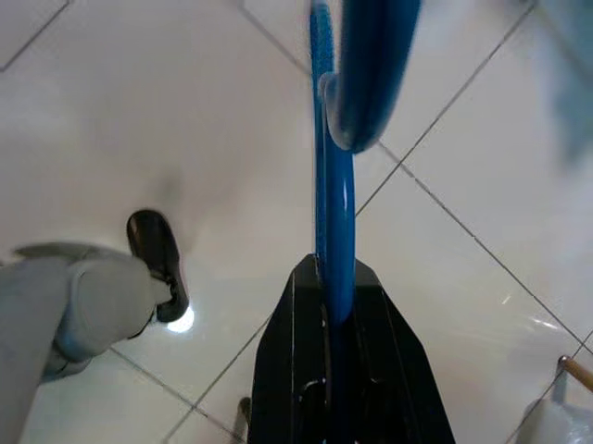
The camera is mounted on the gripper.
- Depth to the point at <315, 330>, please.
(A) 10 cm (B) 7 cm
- B
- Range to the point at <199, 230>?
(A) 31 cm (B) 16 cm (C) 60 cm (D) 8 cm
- C
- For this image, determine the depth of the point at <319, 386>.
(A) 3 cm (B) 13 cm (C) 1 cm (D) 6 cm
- D
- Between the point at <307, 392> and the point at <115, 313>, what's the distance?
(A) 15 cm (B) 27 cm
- B
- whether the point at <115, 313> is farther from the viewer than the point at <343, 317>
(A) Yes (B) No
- A
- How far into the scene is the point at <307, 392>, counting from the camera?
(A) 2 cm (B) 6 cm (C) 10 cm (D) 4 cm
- B
